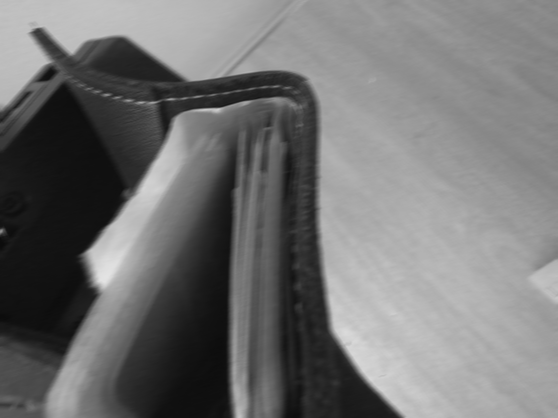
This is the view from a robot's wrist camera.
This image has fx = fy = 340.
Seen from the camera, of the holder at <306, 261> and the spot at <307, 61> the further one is the spot at <307, 61>.
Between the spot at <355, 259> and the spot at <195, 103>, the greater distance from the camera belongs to the spot at <355, 259>.
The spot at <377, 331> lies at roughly 39.7 cm from the camera.
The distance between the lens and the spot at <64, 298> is 12.8 cm.
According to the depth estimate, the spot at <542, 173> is 37.4 cm from the camera.
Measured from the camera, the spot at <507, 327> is 35.1 cm away.
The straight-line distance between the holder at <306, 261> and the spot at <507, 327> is 38.8 cm.
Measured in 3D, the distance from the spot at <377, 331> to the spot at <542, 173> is 25.4 cm.
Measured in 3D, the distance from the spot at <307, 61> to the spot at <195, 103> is 47.8 cm.
